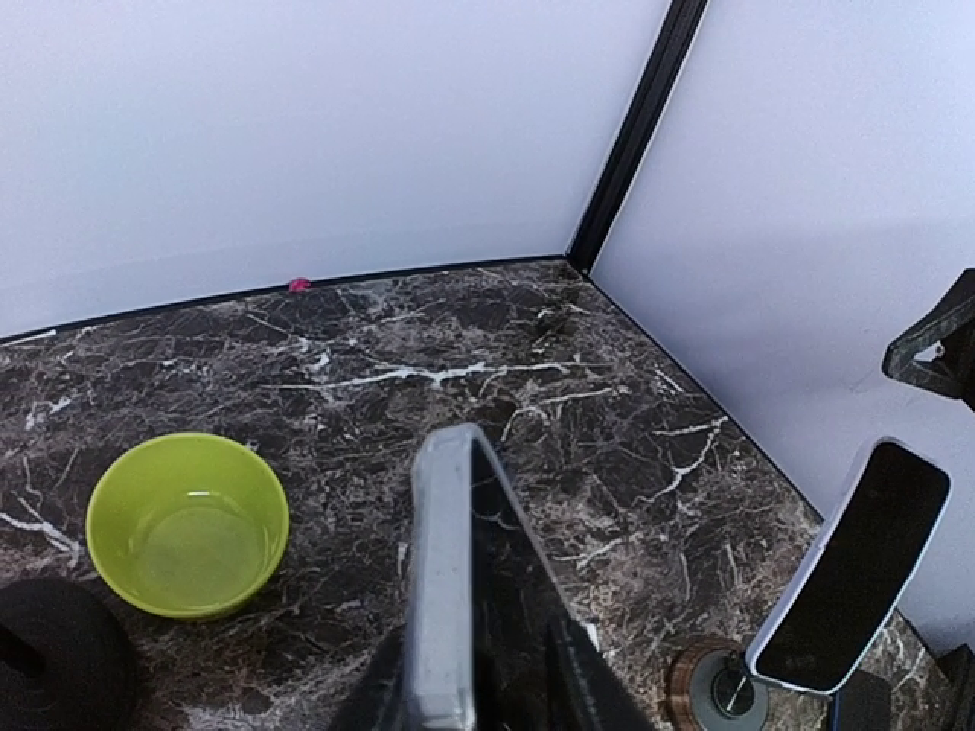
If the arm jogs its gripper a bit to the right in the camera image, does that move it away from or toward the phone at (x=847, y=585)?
Toward
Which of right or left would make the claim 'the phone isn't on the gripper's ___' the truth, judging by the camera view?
Left
